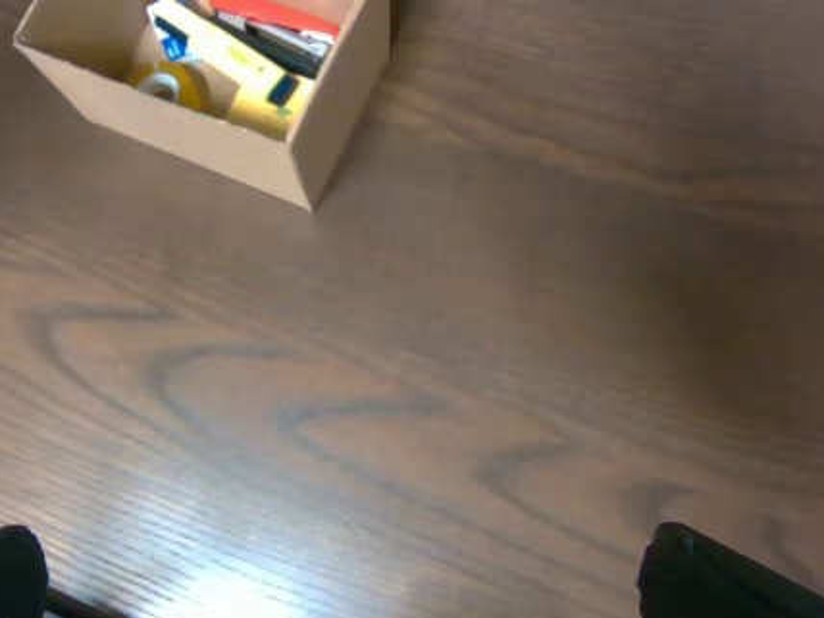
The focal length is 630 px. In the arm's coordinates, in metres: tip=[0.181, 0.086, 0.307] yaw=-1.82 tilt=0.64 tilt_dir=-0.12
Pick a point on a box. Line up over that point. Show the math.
Box: at (83, 39)
Spot straight below the gripper: (382, 495)
Offset right in the image ≈ -0.195 m
Offset up in the image ≈ 0.297 m
Image right, in the arm's axes = (cos(yaw), sin(yaw)) = (cos(-1.82), sin(-1.82)) = (-0.247, -0.969)
Image up, in the arm's axes = (-sin(yaw), cos(yaw)) = (0.969, -0.247)
Move = offset right · image right + offset up · image up = -0.195 · (-0.247, -0.969) + 0.297 · (0.969, -0.247) = (0.336, 0.116) m
New position = tip + move = (0.181, 0.086) + (0.336, 0.116) = (0.517, 0.202) m
Length of the move = √(0.336² + 0.116²) = 0.355 m
Lined up before the move (within 0.02 m)? 0.355 ≥ 0.02, so no
